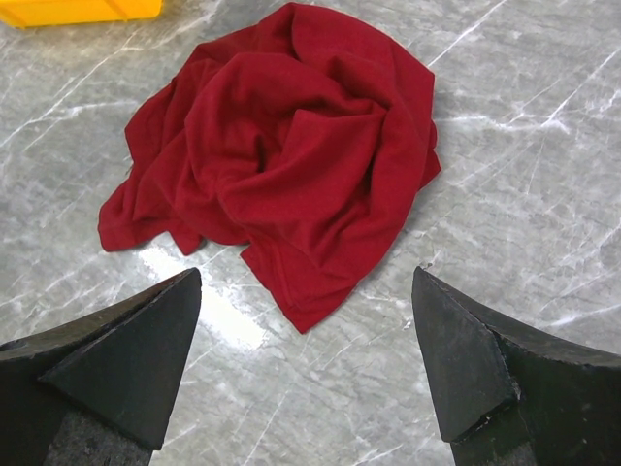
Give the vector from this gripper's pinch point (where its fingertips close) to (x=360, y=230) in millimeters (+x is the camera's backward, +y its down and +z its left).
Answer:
(-182, -19, -42)

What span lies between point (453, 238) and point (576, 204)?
4.28 inches

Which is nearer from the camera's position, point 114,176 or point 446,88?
point 446,88

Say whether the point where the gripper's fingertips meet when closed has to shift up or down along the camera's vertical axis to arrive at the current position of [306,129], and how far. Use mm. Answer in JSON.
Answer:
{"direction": "up", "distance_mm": 100}

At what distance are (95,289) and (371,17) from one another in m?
0.412

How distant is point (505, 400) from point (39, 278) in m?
0.493

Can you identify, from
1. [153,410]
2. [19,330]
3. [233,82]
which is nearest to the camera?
[153,410]

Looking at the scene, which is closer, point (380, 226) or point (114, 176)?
point (380, 226)

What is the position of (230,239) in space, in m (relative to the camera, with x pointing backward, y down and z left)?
(-0.369, 0.008, 0.084)

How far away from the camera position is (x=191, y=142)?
0.353 m

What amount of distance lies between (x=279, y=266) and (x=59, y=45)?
0.414 meters

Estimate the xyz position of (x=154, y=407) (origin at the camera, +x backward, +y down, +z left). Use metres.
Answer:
(-0.108, 0.050, 0.047)

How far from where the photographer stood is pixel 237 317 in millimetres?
371

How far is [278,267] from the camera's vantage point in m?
0.354

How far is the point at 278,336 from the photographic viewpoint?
0.360 meters

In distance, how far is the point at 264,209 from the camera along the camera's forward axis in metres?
0.326

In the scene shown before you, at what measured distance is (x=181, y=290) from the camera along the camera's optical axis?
0.129 m

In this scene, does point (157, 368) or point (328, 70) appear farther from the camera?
point (328, 70)

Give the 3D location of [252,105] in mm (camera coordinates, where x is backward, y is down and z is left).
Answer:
(-331, -109, 57)

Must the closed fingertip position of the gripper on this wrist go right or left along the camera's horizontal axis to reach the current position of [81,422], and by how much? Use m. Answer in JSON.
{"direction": "left", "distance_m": 0.042}

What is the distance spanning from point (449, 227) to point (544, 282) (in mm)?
91

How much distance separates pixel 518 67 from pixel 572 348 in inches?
14.34

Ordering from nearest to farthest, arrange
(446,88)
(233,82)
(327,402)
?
(233,82), (327,402), (446,88)

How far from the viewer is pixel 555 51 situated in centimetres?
35.6

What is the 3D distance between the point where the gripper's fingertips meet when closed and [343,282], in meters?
0.191

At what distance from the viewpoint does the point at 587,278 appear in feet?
1.045

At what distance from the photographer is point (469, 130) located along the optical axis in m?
0.359
